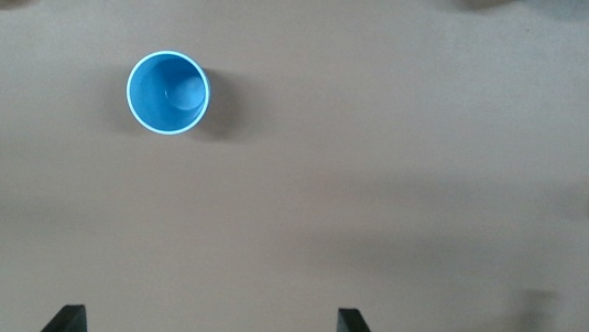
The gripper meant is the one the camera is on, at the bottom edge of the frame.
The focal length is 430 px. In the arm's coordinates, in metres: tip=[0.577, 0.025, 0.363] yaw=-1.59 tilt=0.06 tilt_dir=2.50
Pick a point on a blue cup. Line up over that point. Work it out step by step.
Blue cup: pixel (168, 86)
Going straight down, the gripper lands at: (242, 162)
Gap right in the image ≈ -0.086 m
Gap up in the image ≈ 0.092 m
Image right, in the arm's axes = (cos(yaw), sin(yaw)) = (cos(-1.59), sin(-1.59)) = (-0.019, -1.000)
Image up, in the arm's axes = (-sin(yaw), cos(yaw)) = (1.000, -0.019)
Move = gap right × image right + gap up × image up = -0.086 × (-0.019, -1.000) + 0.092 × (1.000, -0.019) = (0.094, 0.084) m
Goal = tip + move = (0.577, 0.025) + (0.094, 0.084) = (0.671, 0.109) m
Distance to move = √(0.094² + 0.084²) = 0.126 m
Lined up before the move (within 0.02 m)? 0.126 ≥ 0.02, so no
